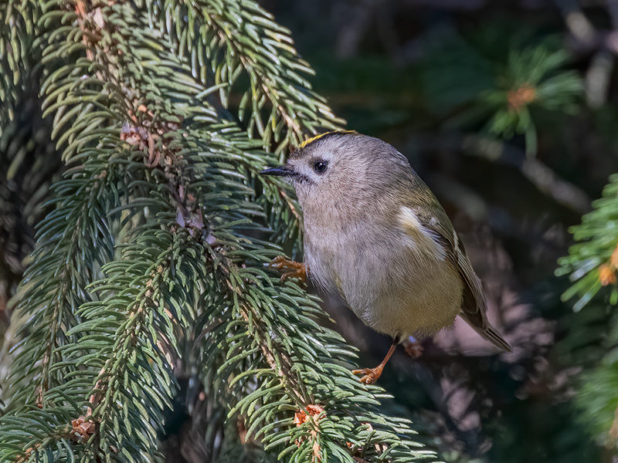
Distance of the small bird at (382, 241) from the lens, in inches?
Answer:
The distance between the lens and the small bird at (382, 241) is 10.0 in.
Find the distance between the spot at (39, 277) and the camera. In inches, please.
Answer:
The depth of the spot at (39, 277) is 8.6 in.
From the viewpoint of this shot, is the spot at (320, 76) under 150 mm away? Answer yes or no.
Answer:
No
